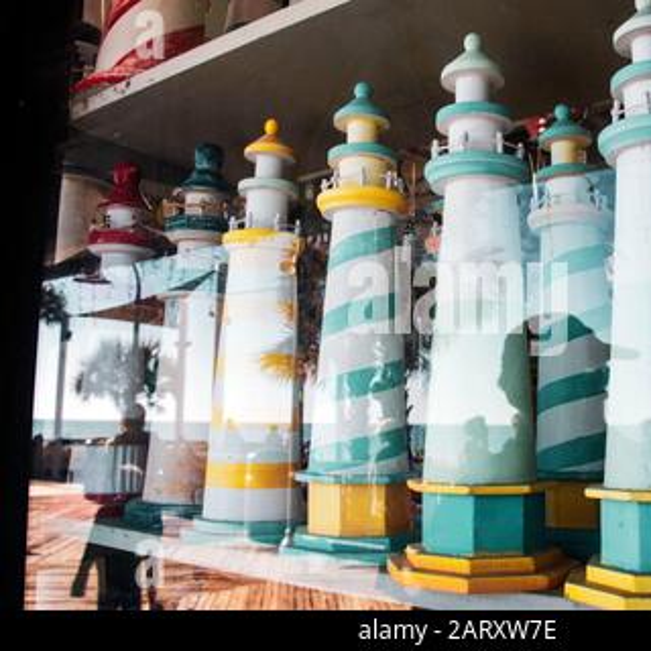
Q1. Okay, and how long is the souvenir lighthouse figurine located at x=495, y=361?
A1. 400 millimeters

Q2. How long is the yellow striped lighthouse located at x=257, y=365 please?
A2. 331 millimeters

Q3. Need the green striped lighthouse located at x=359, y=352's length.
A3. 361 millimeters

